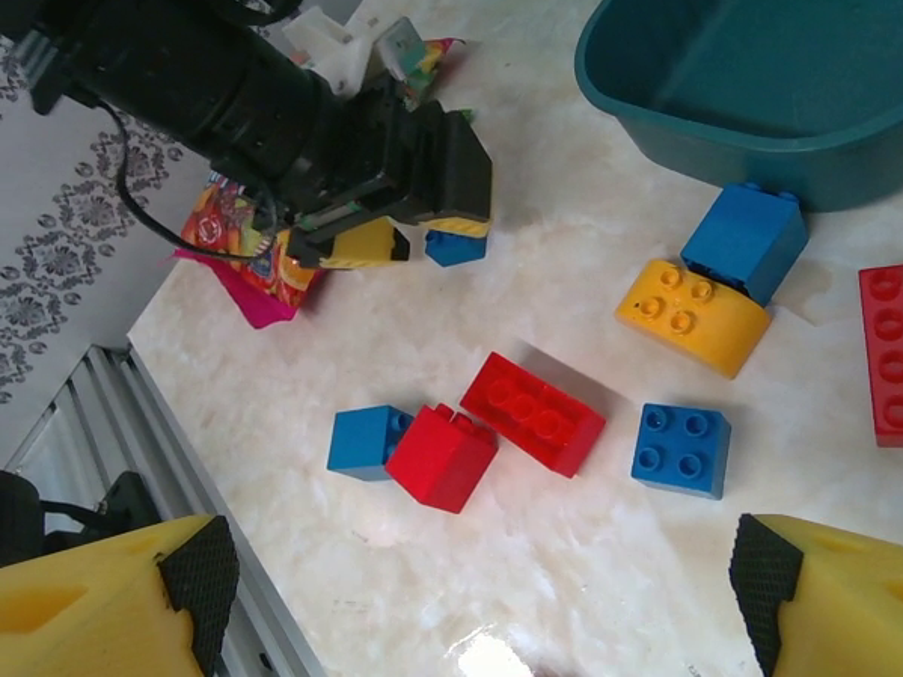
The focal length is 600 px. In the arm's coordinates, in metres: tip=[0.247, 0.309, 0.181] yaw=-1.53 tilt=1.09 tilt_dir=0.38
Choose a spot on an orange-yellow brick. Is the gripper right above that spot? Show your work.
Orange-yellow brick: at (695, 314)
Spot straight below the gripper: (735, 614)
Offset right in the picture ~ 0.014 m (measured parallel to the ground, though from here the point appears left of the landing spot)
Offset up in the picture ~ 0.113 m
Picture right, in the arm's axes = (cos(yaw), sin(yaw)) = (cos(-1.53), sin(-1.53)) = (0.041, -0.999)
Picture up, in the arm's axes = (-sin(yaw), cos(yaw)) = (0.999, 0.041)
Move = offset right * picture right + offset up * picture up = 0.014 * (0.041, -0.999) + 0.113 * (0.999, 0.041) = (0.113, -0.009) m
Goal = tip + move = (0.247, 0.309) + (0.113, -0.009) = (0.360, 0.300) m
Distance to move = sqrt(0.113**2 + (-0.009)**2) = 0.113 m
Lined up (within 0.02 m)? 0.113 >= 0.02, so no
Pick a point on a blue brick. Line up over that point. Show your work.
Blue brick: at (682, 442)
Spot straight below the gripper: (735, 614)
Offset right in the picture ~ -0.003 m
Offset up in the picture ~ 0.060 m
Picture right, in the arm's axes = (cos(yaw), sin(yaw)) = (cos(-1.53), sin(-1.53)) = (0.041, -0.999)
Picture up, in the arm's axes = (-sin(yaw), cos(yaw)) = (0.999, 0.041)
Move = offset right * picture right + offset up * picture up = -0.003 * (0.041, -0.999) + 0.060 * (0.999, 0.041) = (0.060, 0.005) m
Goal = tip + move = (0.247, 0.309) + (0.060, 0.005) = (0.307, 0.314) m
Distance to move = sqrt(0.060**2 + 0.005**2) = 0.060 m
Already lined up (within 0.02 m)? 0.060 >= 0.02, so no
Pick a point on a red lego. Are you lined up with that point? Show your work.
Red lego: at (531, 412)
Spot straight below the gripper: (735, 614)
Offset right in the picture ~ -0.066 m
Offset up in the picture ~ 0.086 m
Picture right, in the arm's axes = (cos(yaw), sin(yaw)) = (cos(-1.53), sin(-1.53)) = (0.041, -0.999)
Picture up, in the arm's axes = (-sin(yaw), cos(yaw)) = (0.999, 0.041)
Move = offset right * picture right + offset up * picture up = -0.066 * (0.041, -0.999) + 0.086 * (0.999, 0.041) = (0.083, 0.069) m
Goal = tip + move = (0.247, 0.309) + (0.083, 0.069) = (0.330, 0.378) m
Distance to move = sqrt(0.083**2 + 0.069**2) = 0.108 m
Lined up (within 0.02 m)? 0.108 >= 0.02, so no
